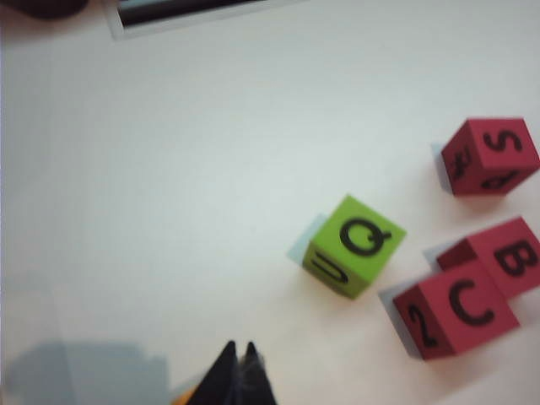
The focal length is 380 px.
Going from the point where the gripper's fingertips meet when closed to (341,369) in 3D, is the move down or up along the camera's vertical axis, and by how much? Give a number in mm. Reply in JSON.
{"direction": "down", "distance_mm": 82}

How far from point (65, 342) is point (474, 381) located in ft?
0.969

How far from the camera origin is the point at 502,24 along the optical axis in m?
0.461

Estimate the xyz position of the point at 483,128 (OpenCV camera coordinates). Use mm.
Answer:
(173, -63, 322)

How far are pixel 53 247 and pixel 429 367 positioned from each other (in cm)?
30.1

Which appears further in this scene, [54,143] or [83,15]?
[83,15]

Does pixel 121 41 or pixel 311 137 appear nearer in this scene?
pixel 311 137

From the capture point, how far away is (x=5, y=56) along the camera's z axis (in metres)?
0.391

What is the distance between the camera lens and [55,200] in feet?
1.056

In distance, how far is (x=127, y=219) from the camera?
12.53 inches

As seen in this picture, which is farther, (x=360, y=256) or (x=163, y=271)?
(x=163, y=271)

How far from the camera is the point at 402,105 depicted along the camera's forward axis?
394mm

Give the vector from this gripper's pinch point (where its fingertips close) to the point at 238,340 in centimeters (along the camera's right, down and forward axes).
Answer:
(-1.9, 6.2, 18.7)

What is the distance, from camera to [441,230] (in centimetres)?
33.3

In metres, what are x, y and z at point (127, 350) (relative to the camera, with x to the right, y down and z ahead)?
(-0.106, 0.104, 0.273)

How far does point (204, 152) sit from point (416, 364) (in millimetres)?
247

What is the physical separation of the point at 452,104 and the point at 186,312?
0.330m

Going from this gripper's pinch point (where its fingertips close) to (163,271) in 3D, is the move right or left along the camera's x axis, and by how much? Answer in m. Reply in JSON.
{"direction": "left", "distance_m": 0.080}

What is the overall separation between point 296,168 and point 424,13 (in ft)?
0.902

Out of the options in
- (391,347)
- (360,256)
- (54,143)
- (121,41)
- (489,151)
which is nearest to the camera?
(360,256)

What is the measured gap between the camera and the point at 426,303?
10.07 inches

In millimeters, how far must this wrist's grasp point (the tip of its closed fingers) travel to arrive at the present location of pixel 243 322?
200

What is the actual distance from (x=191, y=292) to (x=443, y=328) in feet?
0.588

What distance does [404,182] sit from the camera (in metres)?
0.352

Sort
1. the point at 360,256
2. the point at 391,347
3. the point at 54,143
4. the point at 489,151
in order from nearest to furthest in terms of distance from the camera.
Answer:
the point at 360,256, the point at 391,347, the point at 489,151, the point at 54,143

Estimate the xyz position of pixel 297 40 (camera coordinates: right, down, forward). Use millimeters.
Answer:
(23, -182, 427)

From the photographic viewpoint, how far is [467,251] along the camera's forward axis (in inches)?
11.02
